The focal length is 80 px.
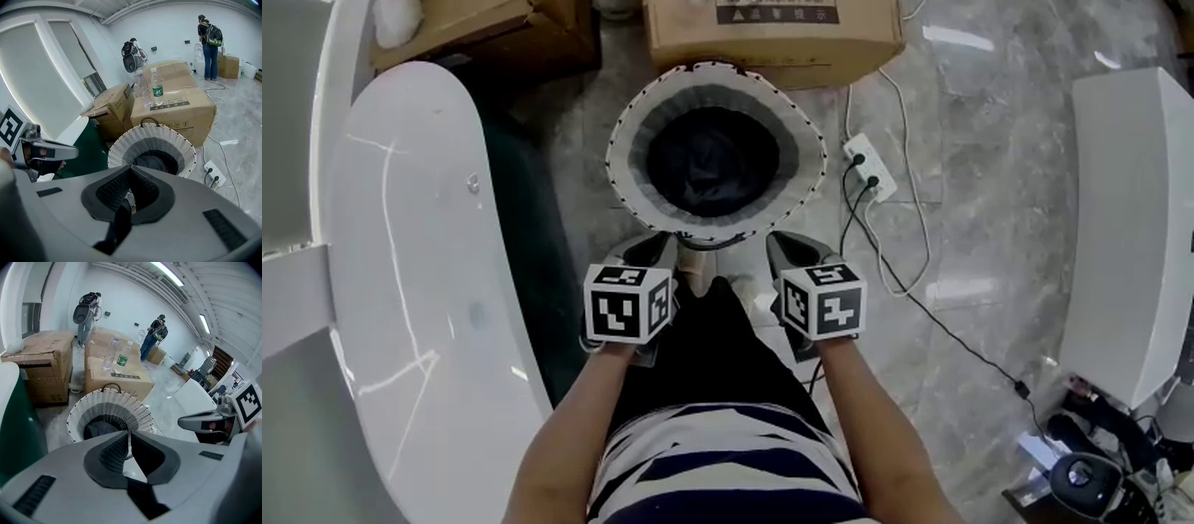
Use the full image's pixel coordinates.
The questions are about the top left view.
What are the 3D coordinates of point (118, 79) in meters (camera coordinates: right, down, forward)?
(-0.346, -1.402, 1.860)

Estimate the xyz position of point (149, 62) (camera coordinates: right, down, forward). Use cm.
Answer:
(64.4, -232.0, 203.5)

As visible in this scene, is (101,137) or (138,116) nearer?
(138,116)

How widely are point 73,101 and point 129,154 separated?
4.050 feet

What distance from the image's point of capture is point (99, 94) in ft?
5.619

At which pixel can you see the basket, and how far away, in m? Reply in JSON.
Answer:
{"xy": [183, 148], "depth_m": 0.344}

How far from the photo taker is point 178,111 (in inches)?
15.13

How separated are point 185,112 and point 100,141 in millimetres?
734

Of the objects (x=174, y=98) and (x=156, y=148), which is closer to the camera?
(x=174, y=98)

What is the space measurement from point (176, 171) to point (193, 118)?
1.233 ft

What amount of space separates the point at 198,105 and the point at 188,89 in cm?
23.5

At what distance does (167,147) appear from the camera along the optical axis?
0.512 m

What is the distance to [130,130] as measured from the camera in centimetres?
50.3

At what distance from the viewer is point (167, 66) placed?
0.546 metres

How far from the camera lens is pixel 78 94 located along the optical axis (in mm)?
1059

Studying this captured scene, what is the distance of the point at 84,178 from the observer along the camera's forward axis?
0.060 m

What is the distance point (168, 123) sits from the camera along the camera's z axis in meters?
0.447
